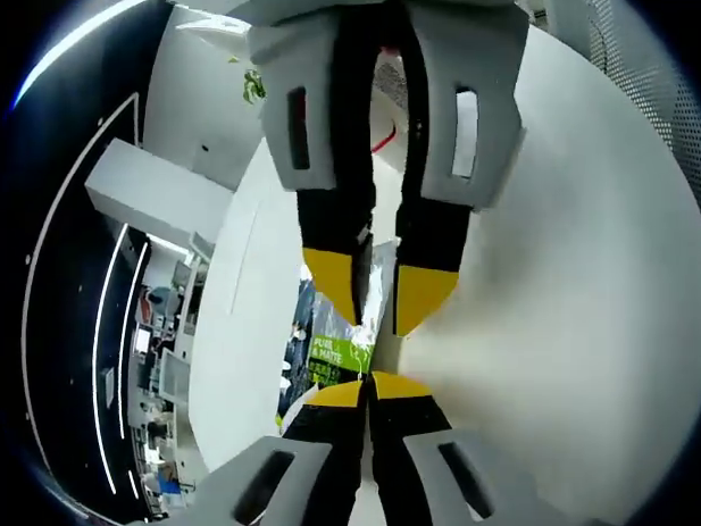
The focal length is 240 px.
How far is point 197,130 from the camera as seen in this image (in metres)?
2.41

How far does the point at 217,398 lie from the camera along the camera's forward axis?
36.9 centimetres

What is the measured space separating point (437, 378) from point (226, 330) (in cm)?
42.4

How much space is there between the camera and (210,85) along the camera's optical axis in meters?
1.84

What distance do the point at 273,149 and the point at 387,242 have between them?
0.10 m

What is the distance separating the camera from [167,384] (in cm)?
109.8

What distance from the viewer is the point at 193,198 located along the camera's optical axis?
2.42m

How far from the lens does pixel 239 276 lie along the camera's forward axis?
17.27 inches

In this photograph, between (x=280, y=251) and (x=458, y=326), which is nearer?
(x=458, y=326)

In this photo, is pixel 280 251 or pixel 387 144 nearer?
pixel 387 144

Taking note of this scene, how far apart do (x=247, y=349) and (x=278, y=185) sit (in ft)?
1.00

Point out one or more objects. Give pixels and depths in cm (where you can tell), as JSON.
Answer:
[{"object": "flat foil sachet", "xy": [335, 353], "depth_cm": 14.6}, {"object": "white table", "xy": [602, 333]}]

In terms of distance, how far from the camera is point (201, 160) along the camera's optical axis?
2931mm

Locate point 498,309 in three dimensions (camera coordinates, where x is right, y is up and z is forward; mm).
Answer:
(69, -22, 96)

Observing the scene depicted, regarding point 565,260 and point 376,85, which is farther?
point 376,85

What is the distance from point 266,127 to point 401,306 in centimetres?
7.8

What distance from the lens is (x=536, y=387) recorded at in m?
0.07

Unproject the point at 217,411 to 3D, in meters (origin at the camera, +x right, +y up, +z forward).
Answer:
(-0.266, -0.292, 0.356)
